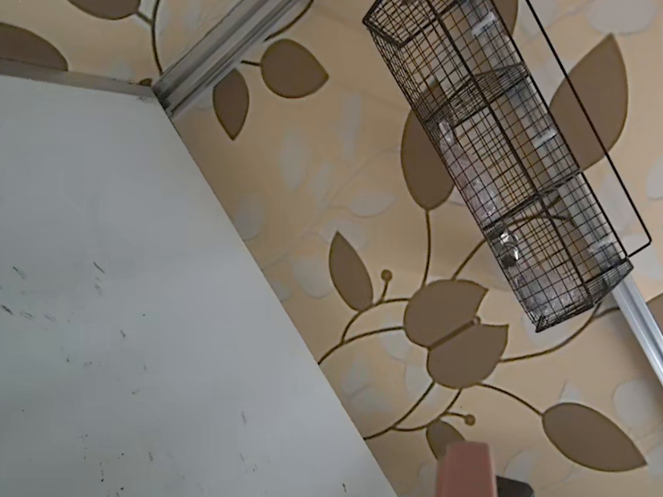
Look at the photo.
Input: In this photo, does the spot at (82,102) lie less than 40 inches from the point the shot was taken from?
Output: yes
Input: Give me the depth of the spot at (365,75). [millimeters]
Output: approx. 764 millimeters
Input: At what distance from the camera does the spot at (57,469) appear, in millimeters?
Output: approx. 454 millimeters
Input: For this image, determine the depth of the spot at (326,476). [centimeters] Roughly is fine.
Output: approx. 66 centimeters
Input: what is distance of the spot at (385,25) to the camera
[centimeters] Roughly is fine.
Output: approx. 62 centimeters
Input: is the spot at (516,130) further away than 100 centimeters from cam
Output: no
